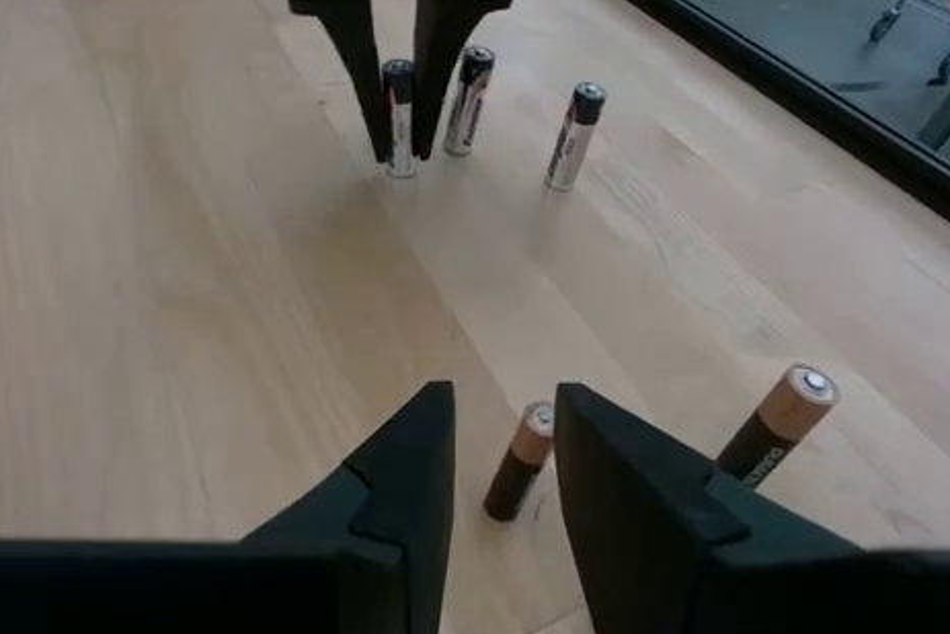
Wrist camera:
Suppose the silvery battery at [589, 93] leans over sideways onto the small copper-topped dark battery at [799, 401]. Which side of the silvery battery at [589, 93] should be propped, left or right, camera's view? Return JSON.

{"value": "right"}

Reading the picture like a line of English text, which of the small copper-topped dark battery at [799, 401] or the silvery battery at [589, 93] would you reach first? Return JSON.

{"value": "the silvery battery"}

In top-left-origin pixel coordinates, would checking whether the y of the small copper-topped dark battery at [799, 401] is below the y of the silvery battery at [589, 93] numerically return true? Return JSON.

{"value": "no"}

